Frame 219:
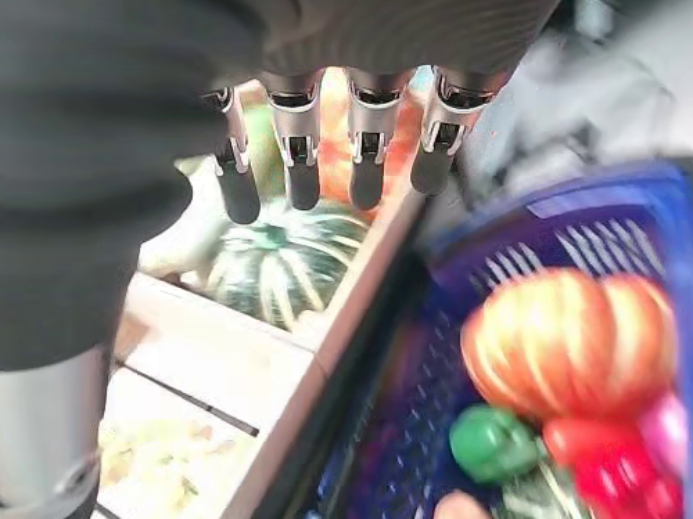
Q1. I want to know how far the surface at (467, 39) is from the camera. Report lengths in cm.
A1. 8.9cm

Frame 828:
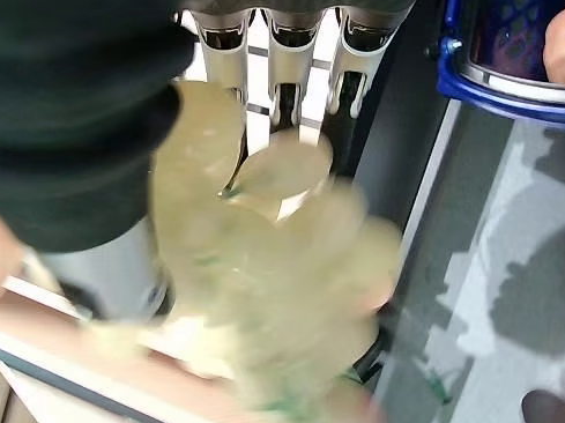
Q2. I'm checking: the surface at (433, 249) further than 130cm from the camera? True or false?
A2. false

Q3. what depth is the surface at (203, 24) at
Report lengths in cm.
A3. 11.9cm

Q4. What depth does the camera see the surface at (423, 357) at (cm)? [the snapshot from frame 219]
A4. 52.5cm

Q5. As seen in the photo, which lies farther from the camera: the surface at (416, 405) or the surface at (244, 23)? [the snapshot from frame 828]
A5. the surface at (416, 405)

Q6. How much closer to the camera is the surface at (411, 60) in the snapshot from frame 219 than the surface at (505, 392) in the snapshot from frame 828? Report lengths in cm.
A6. 52.2cm

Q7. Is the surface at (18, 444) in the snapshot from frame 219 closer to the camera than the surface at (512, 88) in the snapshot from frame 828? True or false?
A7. true

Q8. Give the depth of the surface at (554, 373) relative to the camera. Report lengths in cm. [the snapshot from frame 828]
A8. 57.4cm

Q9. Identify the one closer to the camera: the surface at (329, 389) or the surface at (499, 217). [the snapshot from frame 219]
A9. the surface at (329, 389)

